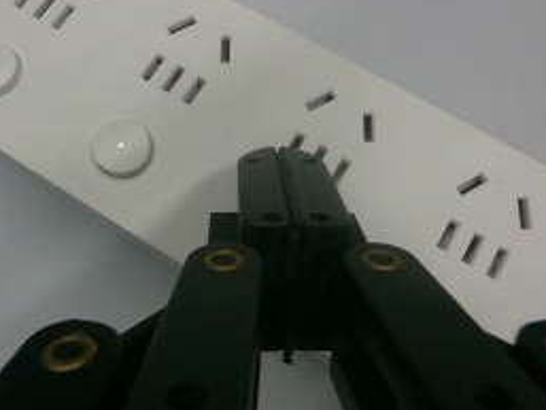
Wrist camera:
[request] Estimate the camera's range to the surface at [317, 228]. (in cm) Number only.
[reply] 8.0
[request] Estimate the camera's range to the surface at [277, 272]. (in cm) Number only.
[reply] 8.3
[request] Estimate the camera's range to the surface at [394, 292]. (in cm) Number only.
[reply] 7.0
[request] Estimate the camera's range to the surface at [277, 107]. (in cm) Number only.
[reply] 11.8
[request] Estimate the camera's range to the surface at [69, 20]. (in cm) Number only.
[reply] 12.1
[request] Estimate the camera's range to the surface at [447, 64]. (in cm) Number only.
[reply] 15.8
